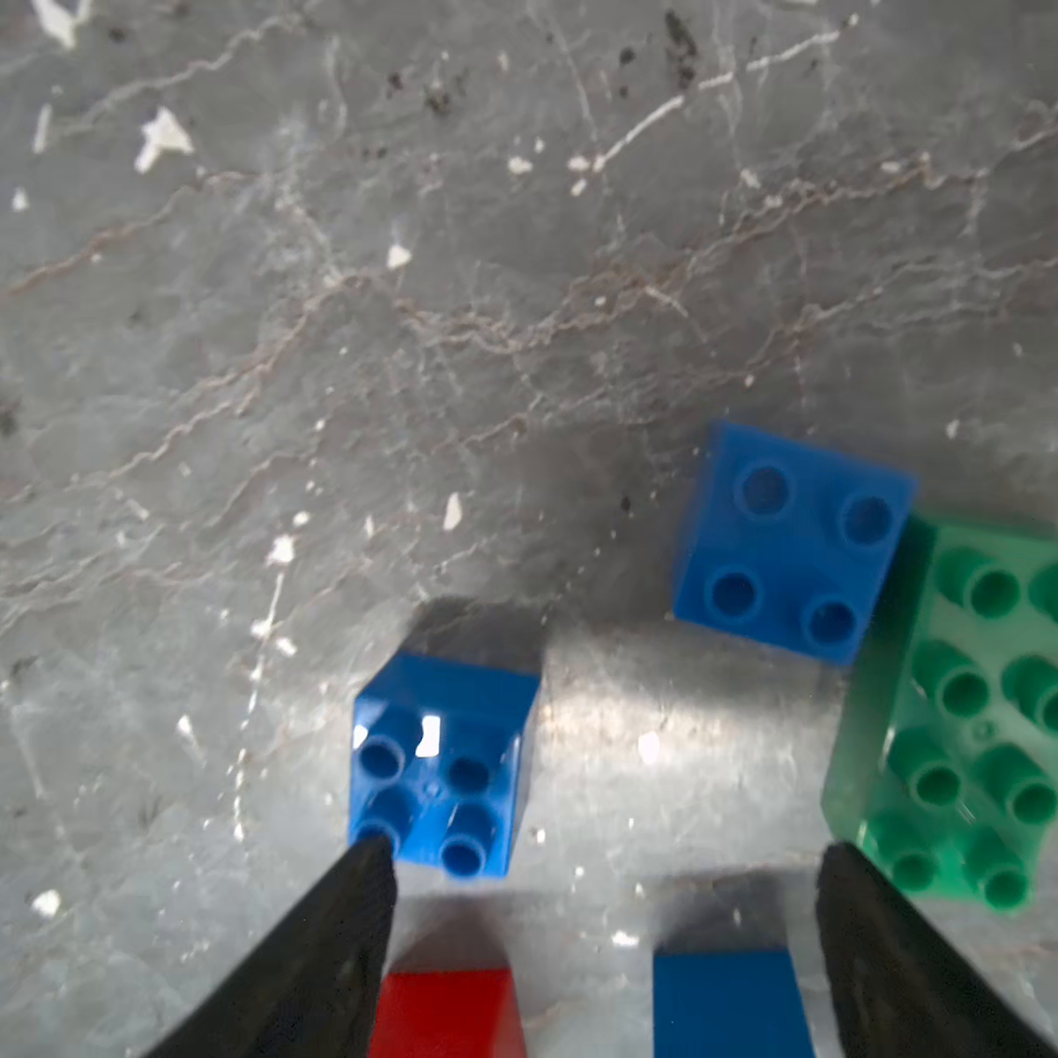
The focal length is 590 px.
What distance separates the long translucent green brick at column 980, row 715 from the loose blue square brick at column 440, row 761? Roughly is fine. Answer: 10 cm
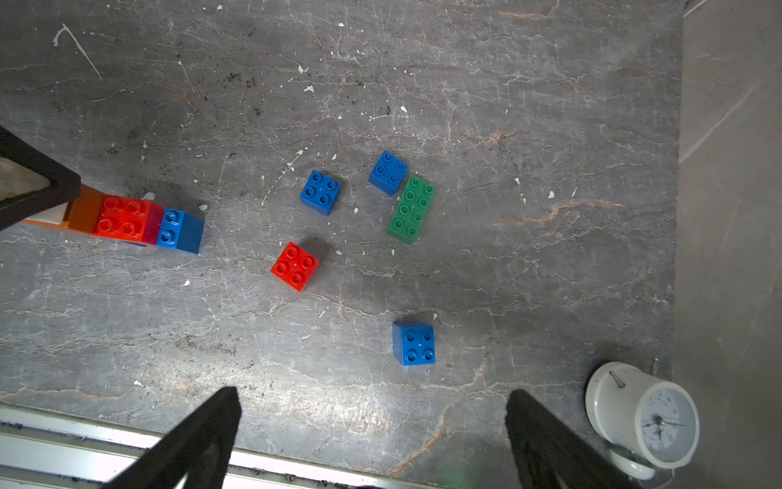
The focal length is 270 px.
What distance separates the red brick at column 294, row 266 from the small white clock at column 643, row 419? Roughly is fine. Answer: 36 cm
